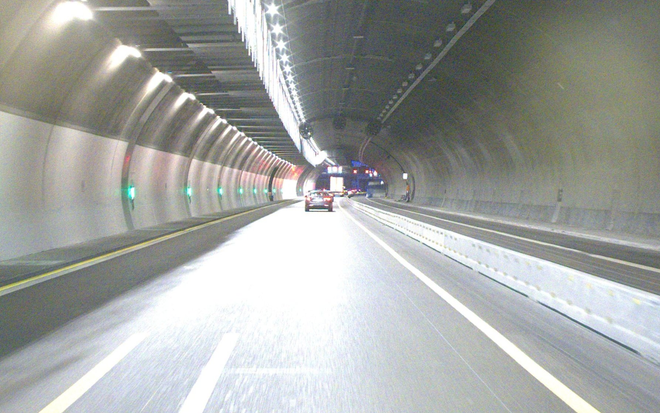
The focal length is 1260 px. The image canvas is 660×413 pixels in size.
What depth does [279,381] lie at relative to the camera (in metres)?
9.90

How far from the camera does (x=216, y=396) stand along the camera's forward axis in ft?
29.8

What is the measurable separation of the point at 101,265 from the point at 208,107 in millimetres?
30327

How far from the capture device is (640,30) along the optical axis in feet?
110

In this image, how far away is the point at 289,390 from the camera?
369 inches

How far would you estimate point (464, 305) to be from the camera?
52.9ft

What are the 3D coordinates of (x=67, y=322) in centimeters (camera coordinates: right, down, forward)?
(-292, 128, 1405)

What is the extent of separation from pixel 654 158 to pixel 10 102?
22161 mm

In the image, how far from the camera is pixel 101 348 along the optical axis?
11.9 meters

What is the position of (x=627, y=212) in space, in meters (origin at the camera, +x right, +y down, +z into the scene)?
(10.11, 0.21, 42.98)

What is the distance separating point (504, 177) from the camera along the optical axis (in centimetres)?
7450

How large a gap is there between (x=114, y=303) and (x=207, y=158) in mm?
50035

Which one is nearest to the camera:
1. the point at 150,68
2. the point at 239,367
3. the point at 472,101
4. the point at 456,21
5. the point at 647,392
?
the point at 647,392

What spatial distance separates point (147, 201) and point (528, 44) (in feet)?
48.3

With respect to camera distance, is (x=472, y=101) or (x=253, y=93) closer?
(x=253, y=93)

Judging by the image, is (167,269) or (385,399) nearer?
(385,399)

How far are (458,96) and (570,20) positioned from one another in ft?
105

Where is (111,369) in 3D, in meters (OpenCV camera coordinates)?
(-1.81, 1.34, 10.44)

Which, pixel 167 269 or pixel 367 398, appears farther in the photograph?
pixel 167 269

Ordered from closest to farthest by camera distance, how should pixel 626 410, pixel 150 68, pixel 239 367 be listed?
pixel 626 410, pixel 239 367, pixel 150 68

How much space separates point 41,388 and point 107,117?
2612 cm

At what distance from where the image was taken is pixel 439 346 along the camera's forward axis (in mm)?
12077

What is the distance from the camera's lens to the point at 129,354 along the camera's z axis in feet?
37.4
